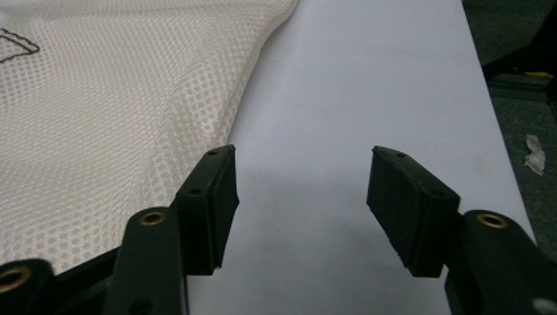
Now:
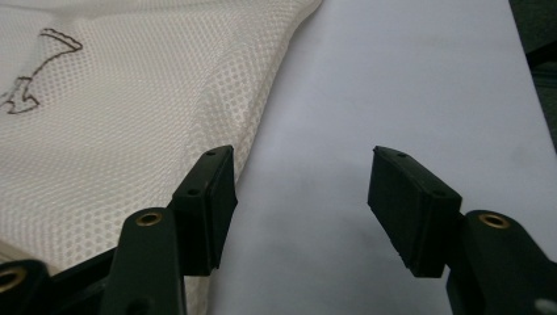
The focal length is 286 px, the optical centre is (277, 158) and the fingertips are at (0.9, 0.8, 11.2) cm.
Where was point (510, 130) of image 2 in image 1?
[470, 140]
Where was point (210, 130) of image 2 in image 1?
[177, 141]
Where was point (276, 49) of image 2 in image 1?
[247, 58]
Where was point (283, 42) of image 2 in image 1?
[254, 51]
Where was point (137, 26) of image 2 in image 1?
[100, 30]
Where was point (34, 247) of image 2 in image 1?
out of view
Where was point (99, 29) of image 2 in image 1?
[58, 31]
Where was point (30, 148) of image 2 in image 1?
out of view
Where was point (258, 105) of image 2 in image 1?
[228, 115]
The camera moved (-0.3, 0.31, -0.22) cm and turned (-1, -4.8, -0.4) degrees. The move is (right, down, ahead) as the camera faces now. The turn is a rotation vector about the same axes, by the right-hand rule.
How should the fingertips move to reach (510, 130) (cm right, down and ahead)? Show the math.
Same point in image 1: (470, 140)
Lens distortion: small
Corrected for the turn = (470, 140) rotated by (1, 4.8, 0.4) degrees = (507, 135)
Disparity in y = 135 - 130 = 5 px, too small to triangulate
Depth ≈ 14.5 cm
Right of the camera ≈ 12.0 cm
Down from the camera ≈ -1.4 cm
From the fingertips = (right, down, depth) - fingertips = (12.0, -1.4, 14.5) - (0.9, 0.8, 11.2) = (11.1, -2.2, 3.3) cm
Between the fingers? no
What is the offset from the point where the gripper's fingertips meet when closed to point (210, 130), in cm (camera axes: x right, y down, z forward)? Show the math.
Same point in image 1: (177, 141)
Lens distortion: small
Corrected for the turn = (177, 141) rotated by (1, 4.8, 0.4) degrees = (203, 136)
Disparity in x = 203 - 210 = -7 px, too small to triangulate
Depth ≈ 15.5 cm
Right of the camera = (x - centre x) × depth / focal length = (210 - 277) × 15.5 / 286 = -3.6 cm
Down from the camera = (y - centre y) × depth / focal length = (130 - 158) × 15.5 / 286 = -1.5 cm
From the fingertips = (right, down, depth) - fingertips = (-3.6, -1.5, 15.5) - (0.9, 0.8, 11.2) = (-4.5, -2.3, 4.3) cm
Between the fingers? no
